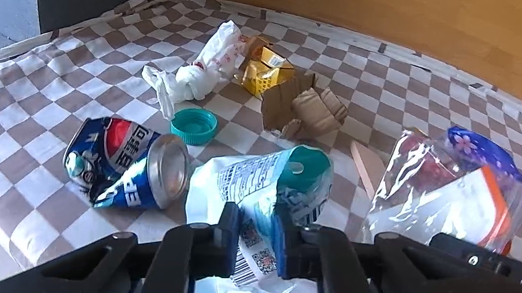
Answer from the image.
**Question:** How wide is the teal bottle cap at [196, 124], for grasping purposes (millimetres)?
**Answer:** About 51 millimetres

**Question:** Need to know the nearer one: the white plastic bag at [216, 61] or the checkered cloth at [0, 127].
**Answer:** The checkered cloth

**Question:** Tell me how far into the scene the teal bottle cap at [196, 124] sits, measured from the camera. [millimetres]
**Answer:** About 385 millimetres

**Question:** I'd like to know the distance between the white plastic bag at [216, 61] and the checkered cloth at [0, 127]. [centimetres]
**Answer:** About 28.2 centimetres

